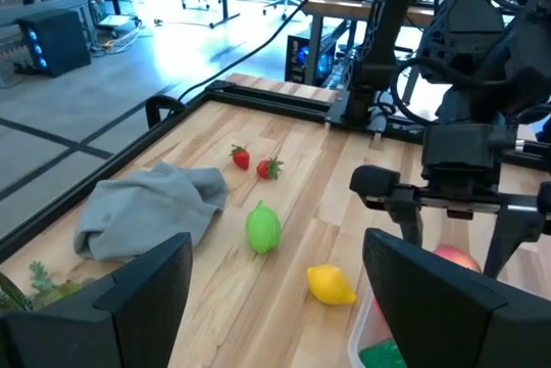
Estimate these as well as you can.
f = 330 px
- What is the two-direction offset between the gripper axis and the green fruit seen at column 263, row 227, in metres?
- 0.012m right and 0.146m down
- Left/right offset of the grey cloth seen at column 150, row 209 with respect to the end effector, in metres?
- 0.143m left
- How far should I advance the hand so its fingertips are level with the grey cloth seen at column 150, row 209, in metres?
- about 0.320m
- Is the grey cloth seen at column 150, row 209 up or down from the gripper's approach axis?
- down
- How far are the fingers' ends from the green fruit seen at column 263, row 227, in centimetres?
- about 33.5cm
